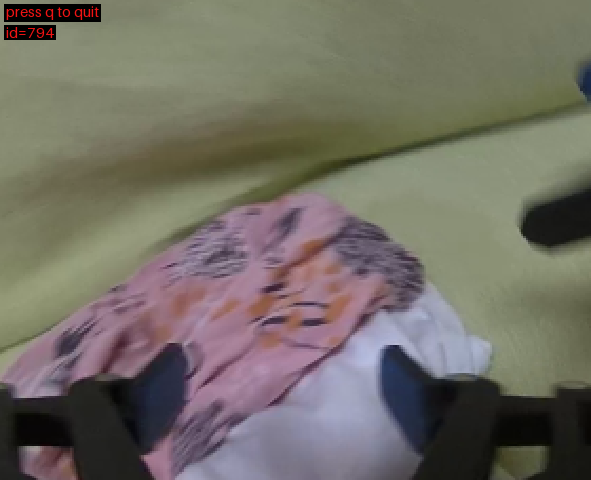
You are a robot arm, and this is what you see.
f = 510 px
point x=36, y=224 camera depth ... 0.372 meters.
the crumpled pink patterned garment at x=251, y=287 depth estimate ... 0.274 meters.
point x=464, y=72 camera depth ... 0.312 meters.
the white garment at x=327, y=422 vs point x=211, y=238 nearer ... The white garment at x=327, y=422.
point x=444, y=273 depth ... 0.255 meters.
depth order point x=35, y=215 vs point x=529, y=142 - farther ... Point x=35, y=215.
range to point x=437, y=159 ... 0.330 meters.
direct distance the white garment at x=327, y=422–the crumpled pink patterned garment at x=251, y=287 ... 0.096 meters.
